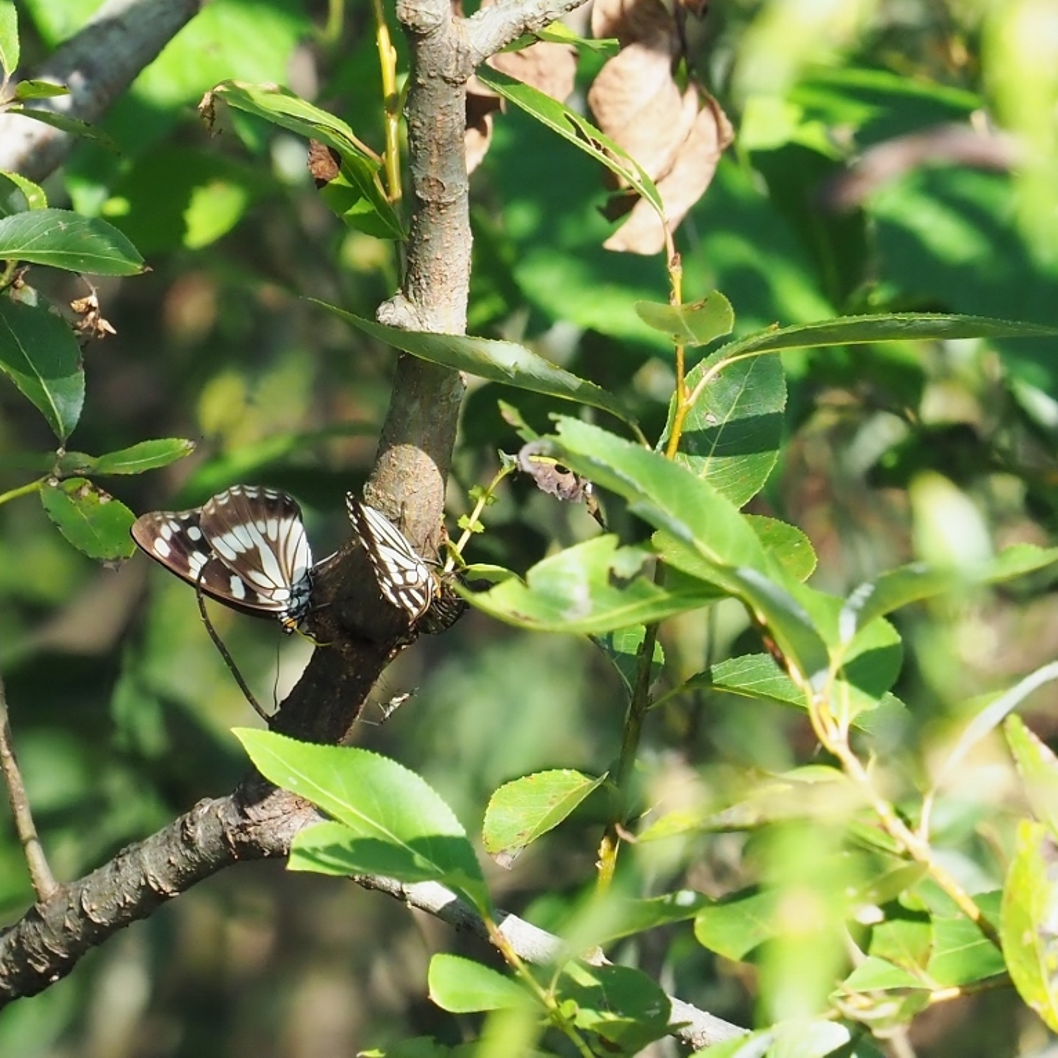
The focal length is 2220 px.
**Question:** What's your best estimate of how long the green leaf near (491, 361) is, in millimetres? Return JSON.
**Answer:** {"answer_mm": 100}

